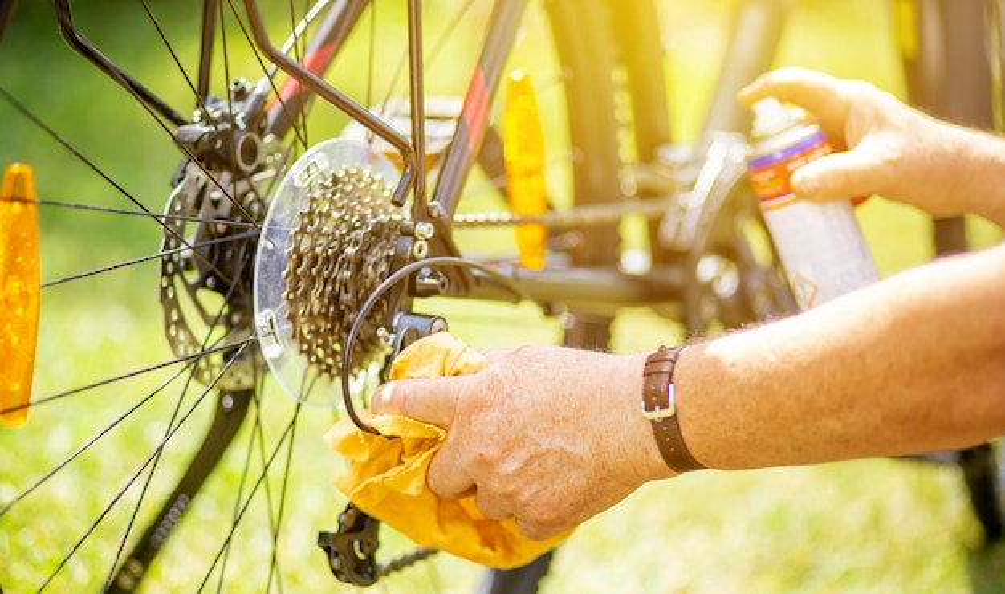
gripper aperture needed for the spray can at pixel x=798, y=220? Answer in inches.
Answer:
2.4 in.
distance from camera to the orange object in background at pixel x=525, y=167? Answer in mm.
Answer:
1312 mm.
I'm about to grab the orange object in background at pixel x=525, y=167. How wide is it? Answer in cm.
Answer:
2.7 cm.
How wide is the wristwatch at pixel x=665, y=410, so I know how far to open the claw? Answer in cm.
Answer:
2.0 cm.
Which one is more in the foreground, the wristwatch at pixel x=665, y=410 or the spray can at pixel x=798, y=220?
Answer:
The wristwatch.
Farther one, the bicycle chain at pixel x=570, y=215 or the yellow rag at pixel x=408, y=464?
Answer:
The bicycle chain.
